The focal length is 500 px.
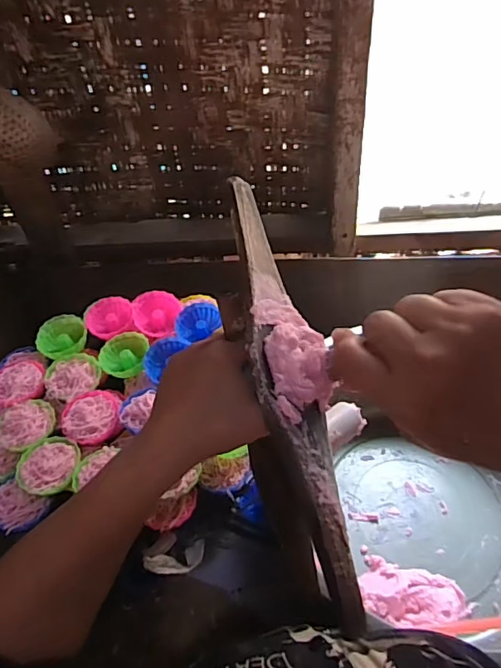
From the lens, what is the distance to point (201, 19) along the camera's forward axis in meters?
0.730

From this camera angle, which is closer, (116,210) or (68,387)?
(68,387)

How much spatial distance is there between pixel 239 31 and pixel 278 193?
274 mm

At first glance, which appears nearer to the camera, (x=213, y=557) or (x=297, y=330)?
(x=297, y=330)

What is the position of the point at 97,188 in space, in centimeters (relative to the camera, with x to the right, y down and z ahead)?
(-29.0, -27.6, 94.3)

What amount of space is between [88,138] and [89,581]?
76.7cm

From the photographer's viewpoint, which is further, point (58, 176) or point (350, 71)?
point (58, 176)

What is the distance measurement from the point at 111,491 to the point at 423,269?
72.4cm

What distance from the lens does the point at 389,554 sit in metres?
0.658

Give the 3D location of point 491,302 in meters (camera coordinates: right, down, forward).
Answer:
(0.115, -0.015, 0.237)

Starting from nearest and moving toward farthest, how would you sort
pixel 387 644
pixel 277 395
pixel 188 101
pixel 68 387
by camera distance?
pixel 277 395 < pixel 387 644 < pixel 68 387 < pixel 188 101

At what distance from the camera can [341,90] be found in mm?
702

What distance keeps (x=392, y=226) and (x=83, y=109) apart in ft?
1.863

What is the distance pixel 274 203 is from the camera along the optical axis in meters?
0.940

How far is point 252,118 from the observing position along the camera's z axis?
2.735 feet

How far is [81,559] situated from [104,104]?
0.745 m

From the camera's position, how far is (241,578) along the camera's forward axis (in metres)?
0.645

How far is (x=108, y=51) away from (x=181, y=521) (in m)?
0.693

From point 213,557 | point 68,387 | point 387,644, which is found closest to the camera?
point 387,644

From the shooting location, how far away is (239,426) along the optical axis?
0.305 meters

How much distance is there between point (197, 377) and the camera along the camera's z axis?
317mm

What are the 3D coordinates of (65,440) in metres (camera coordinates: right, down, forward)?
(-0.192, 0.111, 0.517)

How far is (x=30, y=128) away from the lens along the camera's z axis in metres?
0.668
